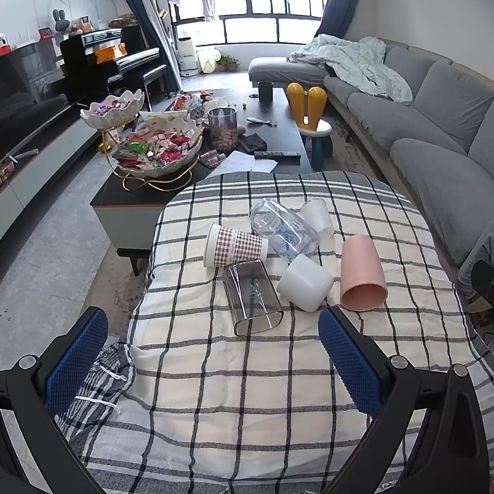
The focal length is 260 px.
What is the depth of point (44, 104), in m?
1.560
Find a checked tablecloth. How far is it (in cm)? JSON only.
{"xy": [258, 390], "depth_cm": 27.8}
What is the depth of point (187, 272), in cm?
41.8
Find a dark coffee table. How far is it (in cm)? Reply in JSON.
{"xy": [282, 121], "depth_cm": 104.3}
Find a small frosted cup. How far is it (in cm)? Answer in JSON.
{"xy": [318, 214], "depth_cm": 42.3}
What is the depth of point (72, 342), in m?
0.076
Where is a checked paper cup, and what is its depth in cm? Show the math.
Position in the image: (235, 245)
Opposite edges: (205, 245), (264, 260)
Span in the image = sqrt((264 - 205)^2 + (260 - 245)^2) = 61 px
Actual span: about 9.1 cm
Depth = focal length * actual span / span in the image = 260 * 9.1 / 61 = 38.8 cm
